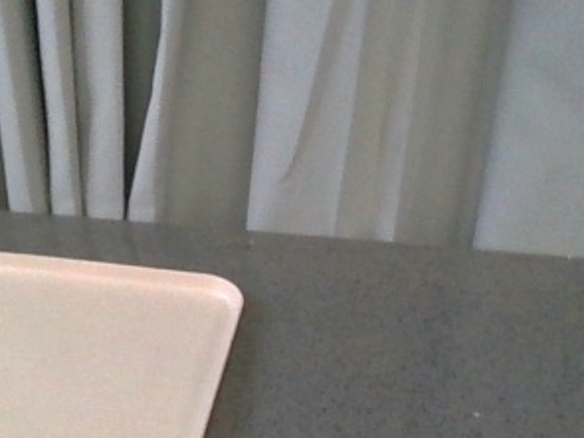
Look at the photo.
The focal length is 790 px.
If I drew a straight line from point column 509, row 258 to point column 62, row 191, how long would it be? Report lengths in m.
0.394 metres
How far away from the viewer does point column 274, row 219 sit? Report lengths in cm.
68.6 centimetres
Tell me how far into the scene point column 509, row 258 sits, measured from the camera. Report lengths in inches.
27.1 inches
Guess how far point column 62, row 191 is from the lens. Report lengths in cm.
70.5 centimetres
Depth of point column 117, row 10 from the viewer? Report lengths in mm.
614 millimetres
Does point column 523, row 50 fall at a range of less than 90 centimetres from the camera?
yes
